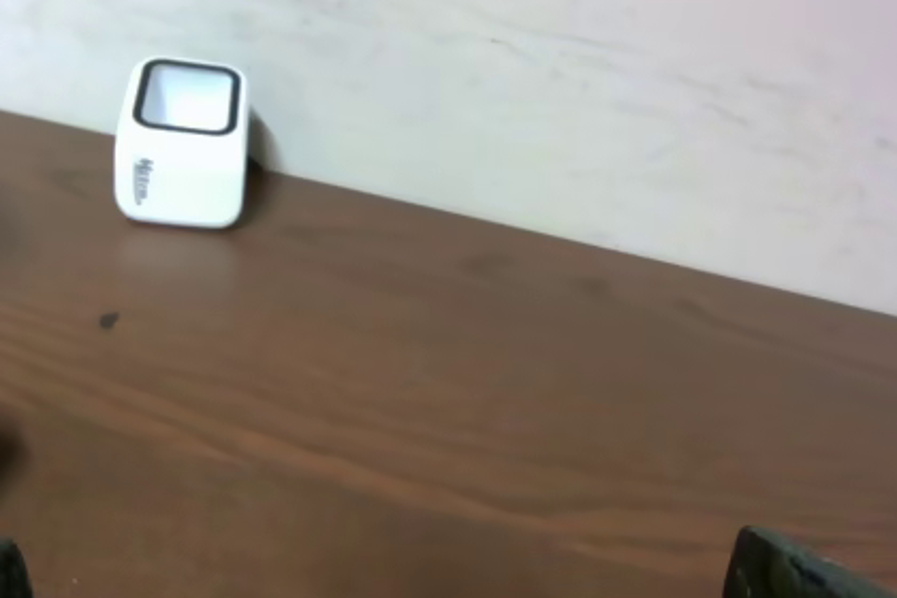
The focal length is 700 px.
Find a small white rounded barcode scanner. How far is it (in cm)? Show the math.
Position in the image: (184, 114)
Edges: (116, 136), (246, 148)
Size in pixels = √((246 - 116)² + (148 - 136)²) = 131 px
Actual size ≈ 8.6 cm
Distance = focal length · actual size / size in pixels = 700 · 8.6 / 131 = 46.0 cm
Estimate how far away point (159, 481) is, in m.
0.30
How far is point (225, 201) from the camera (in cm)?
48.4
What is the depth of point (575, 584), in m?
0.29
